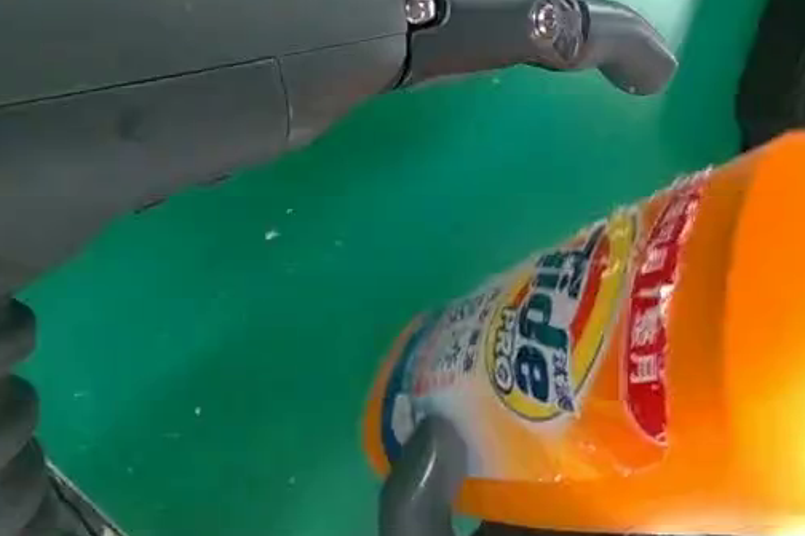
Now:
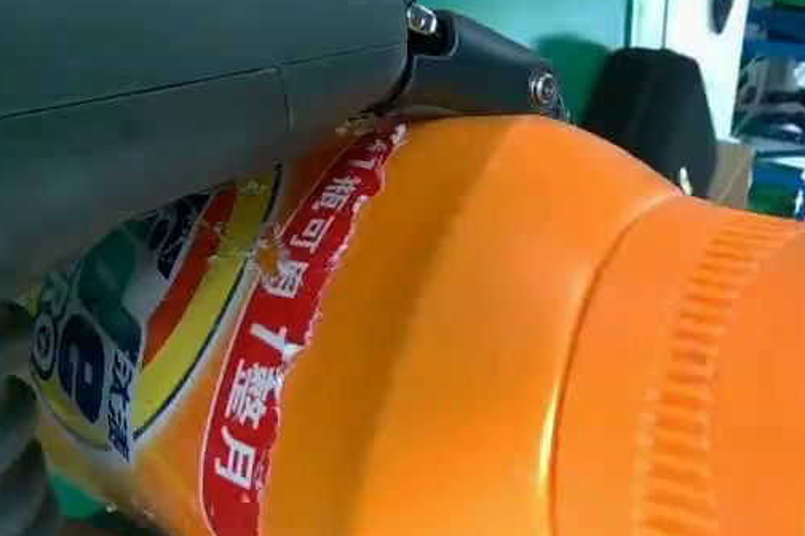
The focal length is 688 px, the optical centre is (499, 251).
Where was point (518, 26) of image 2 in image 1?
out of view
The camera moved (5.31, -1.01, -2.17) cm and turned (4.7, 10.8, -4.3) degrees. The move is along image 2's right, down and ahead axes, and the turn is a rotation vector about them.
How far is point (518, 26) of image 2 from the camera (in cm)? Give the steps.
Same point in image 1: out of view, so can't triangulate
Depth by eye ≈ 62.3 cm
